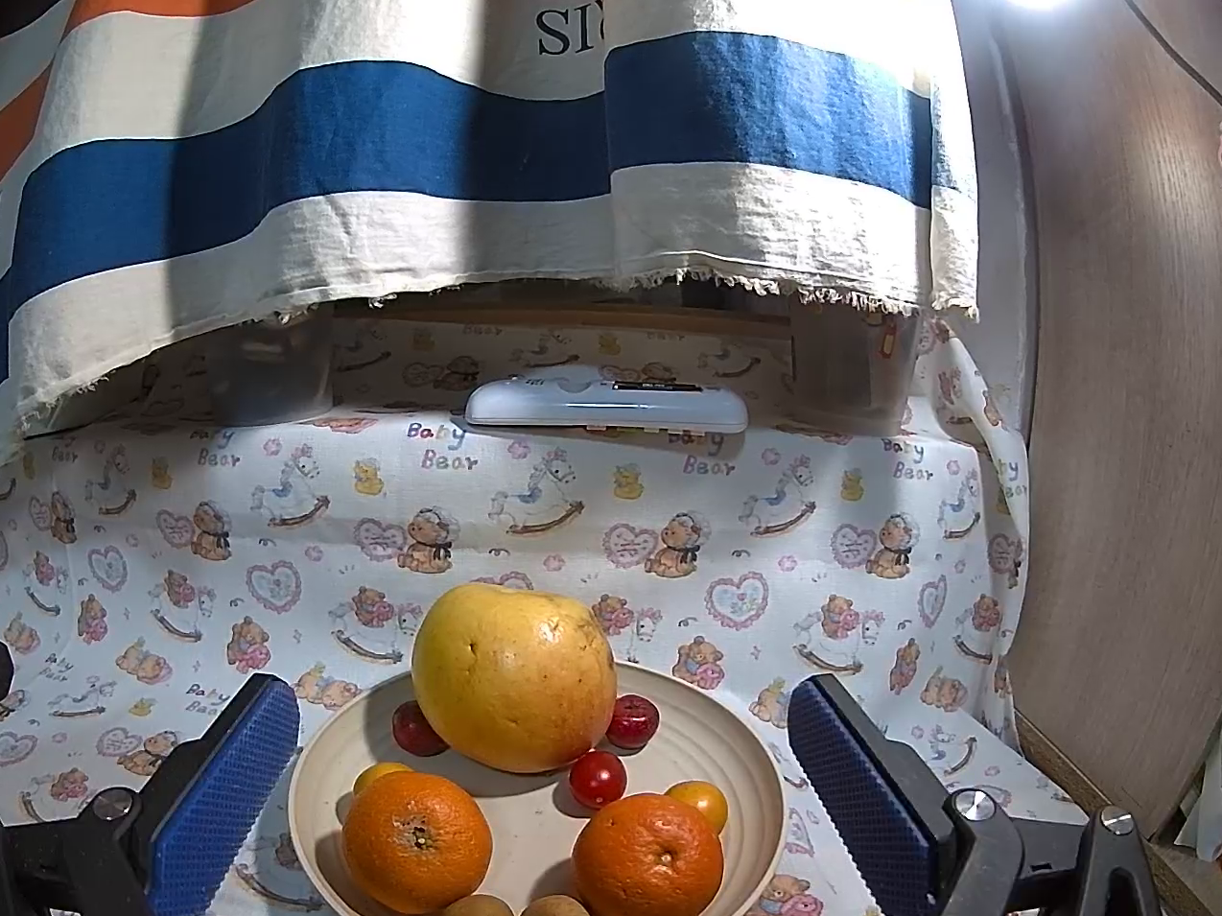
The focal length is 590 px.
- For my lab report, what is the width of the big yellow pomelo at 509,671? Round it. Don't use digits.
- Nine centimetres.
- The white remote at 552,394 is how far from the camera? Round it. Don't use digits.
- Twenty-eight centimetres.
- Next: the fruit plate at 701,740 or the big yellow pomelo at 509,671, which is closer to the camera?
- The big yellow pomelo.
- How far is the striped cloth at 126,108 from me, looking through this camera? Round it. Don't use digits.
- Seventeen centimetres.
